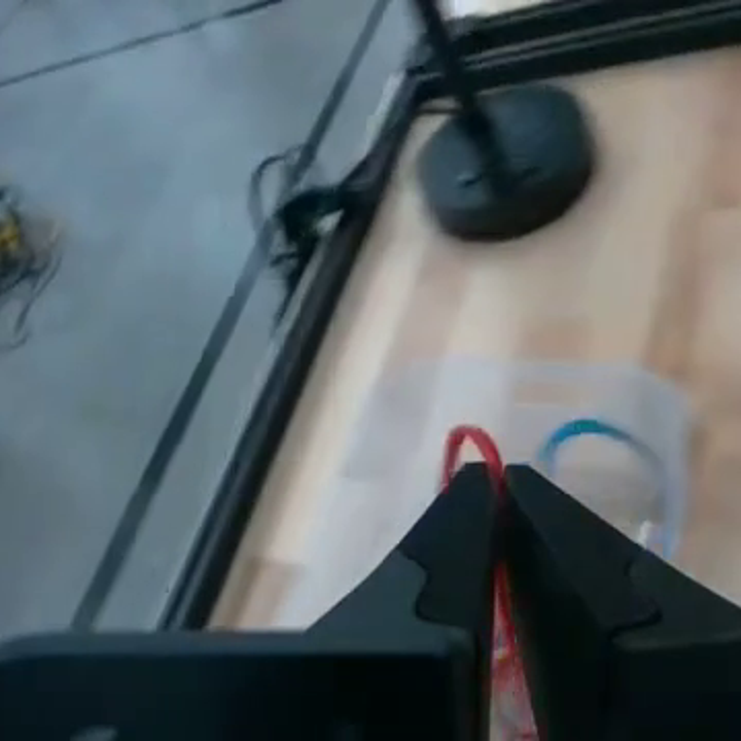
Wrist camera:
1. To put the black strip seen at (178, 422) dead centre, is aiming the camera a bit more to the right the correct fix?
No.
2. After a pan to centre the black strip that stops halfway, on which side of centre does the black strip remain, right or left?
Left.
